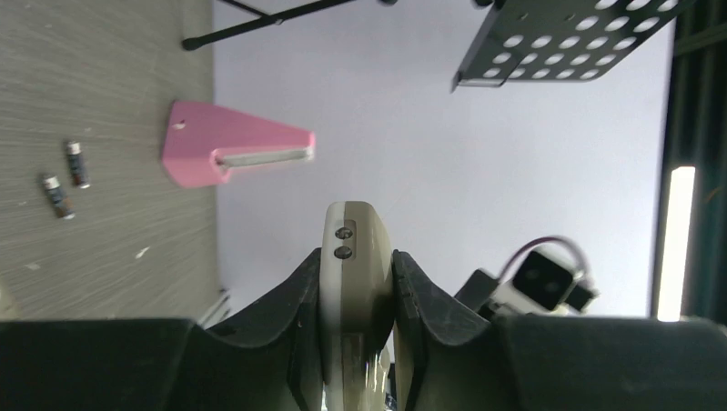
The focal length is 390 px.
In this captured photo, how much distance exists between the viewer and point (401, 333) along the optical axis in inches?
3.61

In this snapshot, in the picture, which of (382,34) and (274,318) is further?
(382,34)

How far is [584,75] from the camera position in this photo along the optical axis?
2.193ft

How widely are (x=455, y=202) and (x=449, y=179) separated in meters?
0.049

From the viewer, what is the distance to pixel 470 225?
825mm

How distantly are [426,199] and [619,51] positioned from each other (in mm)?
407

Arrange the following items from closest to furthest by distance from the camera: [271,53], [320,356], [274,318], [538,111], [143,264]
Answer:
[274,318]
[320,356]
[143,264]
[271,53]
[538,111]

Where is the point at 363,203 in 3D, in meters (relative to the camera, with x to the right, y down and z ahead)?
(0.000, -0.001, 0.130)

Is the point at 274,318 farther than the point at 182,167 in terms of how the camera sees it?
No

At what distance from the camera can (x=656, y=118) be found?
82.9 centimetres

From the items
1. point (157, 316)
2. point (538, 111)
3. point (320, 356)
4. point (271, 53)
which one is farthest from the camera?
point (538, 111)

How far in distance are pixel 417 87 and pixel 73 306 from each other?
65.3 cm

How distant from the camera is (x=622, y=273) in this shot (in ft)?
2.849

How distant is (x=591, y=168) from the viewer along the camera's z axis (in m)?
0.831

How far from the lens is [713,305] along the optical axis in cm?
185.5

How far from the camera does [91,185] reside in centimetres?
38.1

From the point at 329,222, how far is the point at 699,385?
0.100 m

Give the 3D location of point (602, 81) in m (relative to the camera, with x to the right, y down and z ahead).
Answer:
(0.497, -0.258, 0.809)

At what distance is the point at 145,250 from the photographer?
1.581ft

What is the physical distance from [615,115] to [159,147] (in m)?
0.864

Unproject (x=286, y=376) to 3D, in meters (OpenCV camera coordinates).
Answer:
(-0.013, 0.029, 0.065)

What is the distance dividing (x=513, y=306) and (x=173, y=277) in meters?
0.466

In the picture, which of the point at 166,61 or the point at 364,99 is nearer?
the point at 166,61
